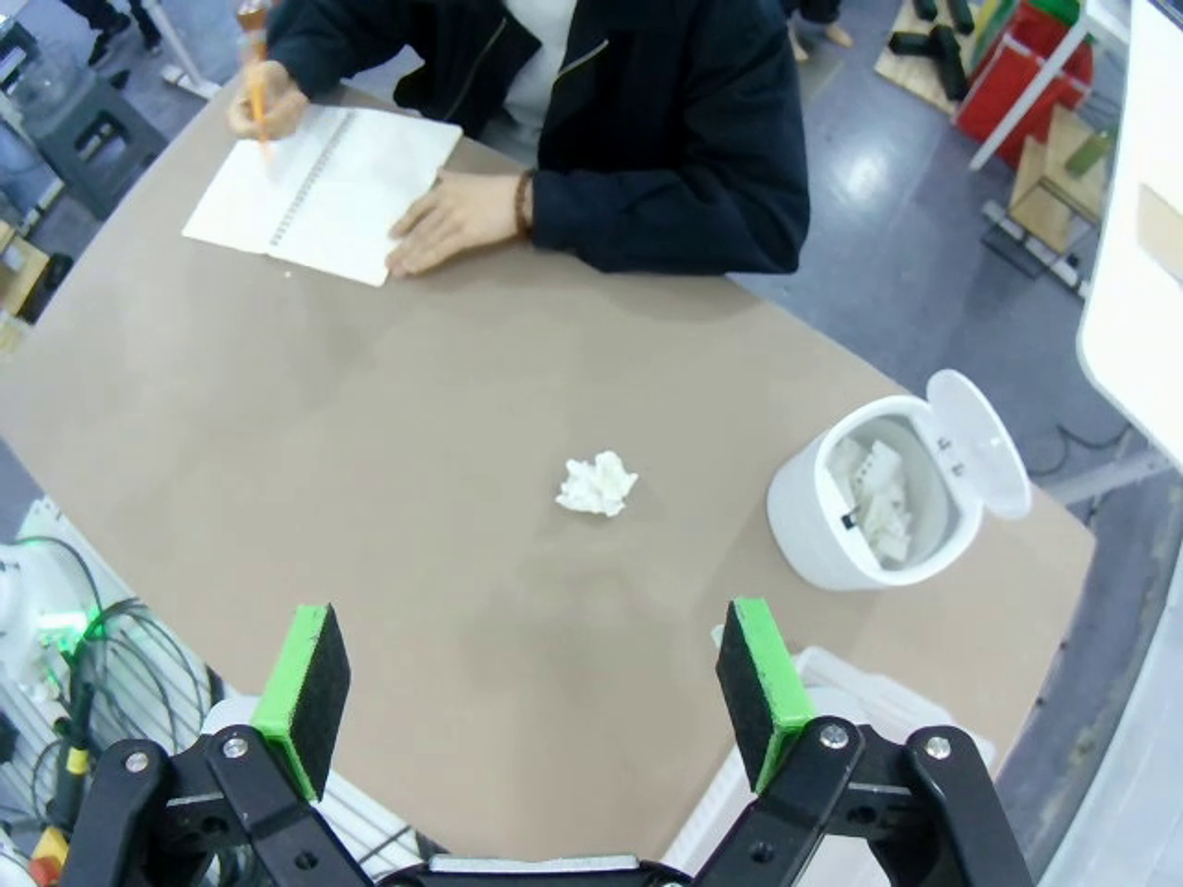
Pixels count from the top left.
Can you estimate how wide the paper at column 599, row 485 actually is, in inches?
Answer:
Just about 2.2 in.
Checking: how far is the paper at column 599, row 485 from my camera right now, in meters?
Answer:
The camera is 0.588 m from the paper at column 599, row 485.
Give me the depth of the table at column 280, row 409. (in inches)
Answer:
It's roughly 23.8 in from the lens.
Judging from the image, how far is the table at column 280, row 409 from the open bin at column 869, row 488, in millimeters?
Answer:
That's roughly 544 mm.
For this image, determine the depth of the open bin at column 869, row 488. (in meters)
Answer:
I'd estimate 0.530 m.
